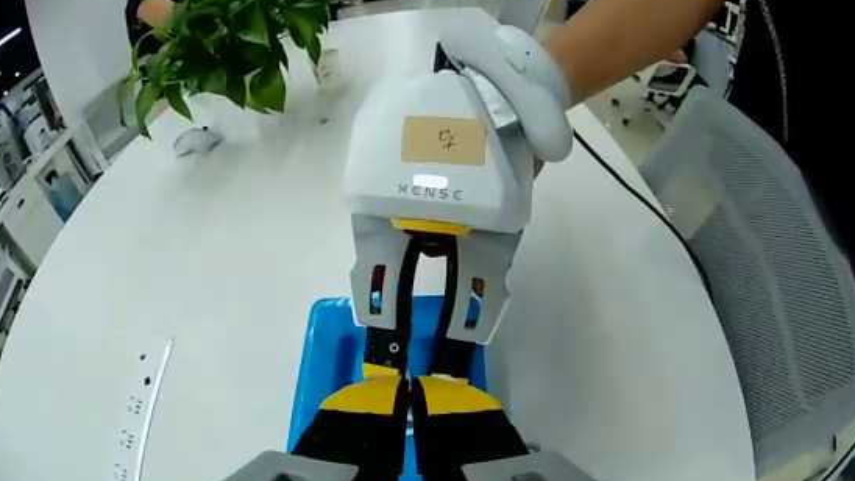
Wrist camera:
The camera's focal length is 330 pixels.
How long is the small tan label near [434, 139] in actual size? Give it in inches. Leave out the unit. 1.0
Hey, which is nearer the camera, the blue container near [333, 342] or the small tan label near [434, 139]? small tan label
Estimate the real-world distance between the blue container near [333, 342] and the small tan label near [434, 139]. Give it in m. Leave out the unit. 0.198
